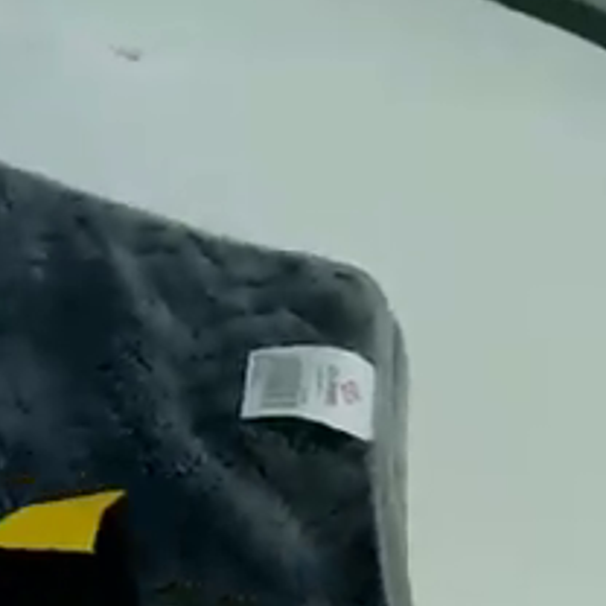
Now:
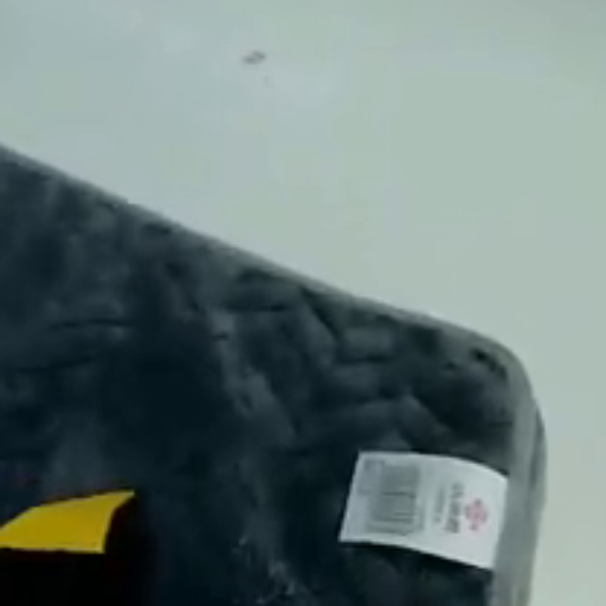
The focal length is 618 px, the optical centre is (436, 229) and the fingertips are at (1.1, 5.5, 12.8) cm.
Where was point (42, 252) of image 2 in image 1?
out of view
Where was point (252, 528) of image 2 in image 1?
[166, 413]
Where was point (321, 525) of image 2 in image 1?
[225, 410]
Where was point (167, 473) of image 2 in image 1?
[87, 371]
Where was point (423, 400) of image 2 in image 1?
[297, 312]
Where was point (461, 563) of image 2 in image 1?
[343, 433]
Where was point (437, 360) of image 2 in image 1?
[304, 279]
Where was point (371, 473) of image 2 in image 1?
[261, 364]
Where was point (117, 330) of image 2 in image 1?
[38, 274]
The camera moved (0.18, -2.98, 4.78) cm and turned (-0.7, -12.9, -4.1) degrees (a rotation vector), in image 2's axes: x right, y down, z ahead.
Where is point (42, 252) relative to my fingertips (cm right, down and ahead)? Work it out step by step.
Same point in image 1: out of view, so can't triangulate
Estimated depth ≈ 20.4 cm
Right of the camera ≈ -15.3 cm
Down from the camera ≈ 0.9 cm
Offset = (right, down, depth) − fingertips = (-15.3, 0.9, 20.4) − (1.1, 5.5, 12.8) = (-16.4, -4.6, 7.6) cm
Between the fingers? no
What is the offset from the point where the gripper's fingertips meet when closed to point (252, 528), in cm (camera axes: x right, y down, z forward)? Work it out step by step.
Same point in image 1: (166, 413)
Lens distortion: too large to triangulate
Estimated depth ≈ 15.3 cm
Right of the camera ≈ -5.2 cm
Down from the camera ≈ 8.4 cm
Offset = (right, down, depth) − fingertips = (-5.2, 8.4, 15.3) − (1.1, 5.5, 12.8) = (-6.3, 2.9, 2.5) cm
Between the fingers? no
